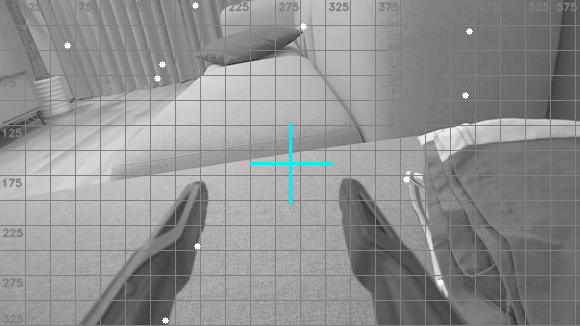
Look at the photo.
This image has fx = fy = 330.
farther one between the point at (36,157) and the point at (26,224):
the point at (36,157)
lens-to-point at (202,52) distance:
190.3cm
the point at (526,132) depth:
20.8cm
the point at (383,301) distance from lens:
7.6cm
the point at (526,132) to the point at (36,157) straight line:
247.5cm
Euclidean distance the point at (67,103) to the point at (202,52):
216.0cm
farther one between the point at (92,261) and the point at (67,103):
the point at (67,103)
